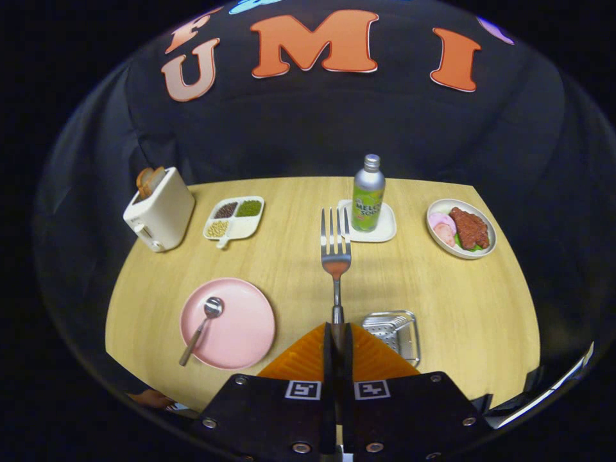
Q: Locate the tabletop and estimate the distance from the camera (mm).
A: (x=294, y=256), 448 mm
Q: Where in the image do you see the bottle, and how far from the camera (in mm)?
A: (x=369, y=192), 364 mm
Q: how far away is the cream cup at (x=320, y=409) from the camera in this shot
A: I can't find the cream cup in this picture.
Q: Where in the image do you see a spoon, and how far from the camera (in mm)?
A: (x=203, y=326), 340 mm
